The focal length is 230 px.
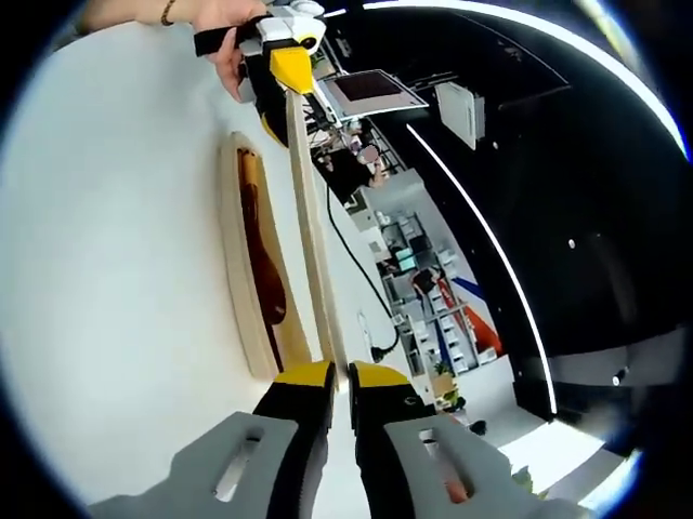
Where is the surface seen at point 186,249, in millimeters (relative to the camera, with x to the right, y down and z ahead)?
(-100, -6, 121)

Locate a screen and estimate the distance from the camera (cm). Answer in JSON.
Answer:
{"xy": [368, 92], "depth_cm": 52.9}

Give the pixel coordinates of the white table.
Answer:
(119, 249)

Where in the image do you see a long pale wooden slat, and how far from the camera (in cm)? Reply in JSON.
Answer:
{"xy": [309, 216], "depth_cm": 12.1}

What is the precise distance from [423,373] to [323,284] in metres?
2.73

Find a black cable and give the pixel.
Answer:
(357, 260)

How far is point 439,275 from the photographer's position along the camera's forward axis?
184.44 inches

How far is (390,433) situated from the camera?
0.05 metres

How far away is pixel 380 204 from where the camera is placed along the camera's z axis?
16.999 feet

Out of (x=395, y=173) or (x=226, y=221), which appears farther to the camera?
(x=395, y=173)

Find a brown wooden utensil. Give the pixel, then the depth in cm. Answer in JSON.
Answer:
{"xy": [265, 270], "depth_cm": 16.6}

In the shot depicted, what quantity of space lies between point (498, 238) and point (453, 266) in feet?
4.80

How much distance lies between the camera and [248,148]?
0.21m

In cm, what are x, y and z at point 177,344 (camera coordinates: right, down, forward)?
(-8.7, 4.5, 9.0)

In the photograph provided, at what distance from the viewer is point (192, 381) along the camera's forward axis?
0.09 meters

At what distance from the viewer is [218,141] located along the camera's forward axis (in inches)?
7.47

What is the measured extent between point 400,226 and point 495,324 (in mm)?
3053

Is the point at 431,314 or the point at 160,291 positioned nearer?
the point at 160,291

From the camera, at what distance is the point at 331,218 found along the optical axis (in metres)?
0.55

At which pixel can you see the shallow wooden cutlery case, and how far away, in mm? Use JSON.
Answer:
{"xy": [233, 270], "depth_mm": 152}

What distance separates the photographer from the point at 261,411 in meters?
0.06

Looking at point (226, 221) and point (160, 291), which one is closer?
point (160, 291)

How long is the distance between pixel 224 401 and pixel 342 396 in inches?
6.81
